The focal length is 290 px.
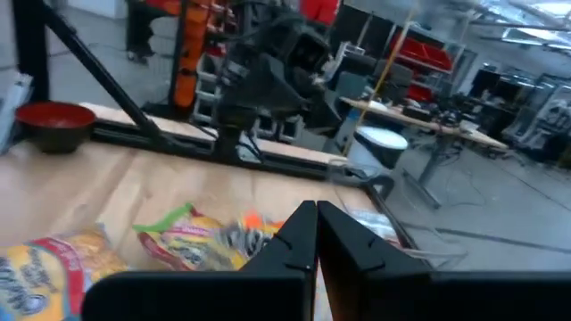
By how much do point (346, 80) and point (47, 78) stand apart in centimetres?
198.6

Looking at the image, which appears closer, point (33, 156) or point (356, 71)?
point (33, 156)

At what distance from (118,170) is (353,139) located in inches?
76.88

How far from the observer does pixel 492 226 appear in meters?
2.78

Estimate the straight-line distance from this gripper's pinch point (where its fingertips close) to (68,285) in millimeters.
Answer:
300

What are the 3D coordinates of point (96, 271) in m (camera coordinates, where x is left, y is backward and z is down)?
(0.201, -0.300, 0.115)

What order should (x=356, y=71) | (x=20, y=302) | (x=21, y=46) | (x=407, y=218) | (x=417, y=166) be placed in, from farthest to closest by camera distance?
(x=417, y=166) → (x=407, y=218) → (x=356, y=71) → (x=21, y=46) → (x=20, y=302)

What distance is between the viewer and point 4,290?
26.2 cm

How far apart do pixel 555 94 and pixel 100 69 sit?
252.56 inches

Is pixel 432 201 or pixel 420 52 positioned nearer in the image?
pixel 432 201

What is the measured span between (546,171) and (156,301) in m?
7.13

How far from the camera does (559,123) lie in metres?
4.82

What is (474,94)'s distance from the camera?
4.97 meters

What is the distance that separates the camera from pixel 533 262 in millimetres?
2399

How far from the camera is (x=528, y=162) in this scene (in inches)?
205.09

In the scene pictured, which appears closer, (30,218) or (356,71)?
(30,218)

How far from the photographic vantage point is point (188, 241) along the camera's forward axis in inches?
13.98

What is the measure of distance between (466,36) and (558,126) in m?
2.21

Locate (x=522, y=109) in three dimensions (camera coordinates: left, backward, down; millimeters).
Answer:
(-4041, -4885, -907)

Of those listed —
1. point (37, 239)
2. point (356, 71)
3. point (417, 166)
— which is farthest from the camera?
point (417, 166)

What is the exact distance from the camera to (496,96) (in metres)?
4.91

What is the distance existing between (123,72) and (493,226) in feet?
13.91

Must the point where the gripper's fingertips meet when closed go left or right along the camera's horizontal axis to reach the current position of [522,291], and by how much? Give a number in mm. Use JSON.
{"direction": "right", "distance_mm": 18}

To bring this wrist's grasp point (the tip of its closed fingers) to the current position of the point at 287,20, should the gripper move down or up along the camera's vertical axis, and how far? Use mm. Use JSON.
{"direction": "up", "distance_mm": 211}

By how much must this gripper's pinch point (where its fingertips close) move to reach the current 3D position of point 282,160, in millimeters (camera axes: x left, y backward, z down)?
(22, -609, -21)

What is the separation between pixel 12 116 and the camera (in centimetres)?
47.0

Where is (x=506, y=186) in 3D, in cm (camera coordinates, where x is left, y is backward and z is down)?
(-311.4, -404.4, 35.2)
